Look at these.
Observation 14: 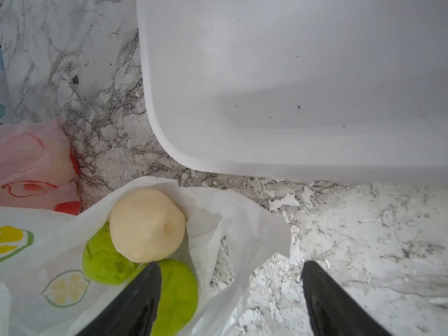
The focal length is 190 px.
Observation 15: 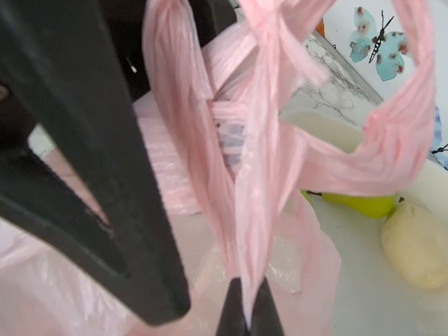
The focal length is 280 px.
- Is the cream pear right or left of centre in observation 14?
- Left
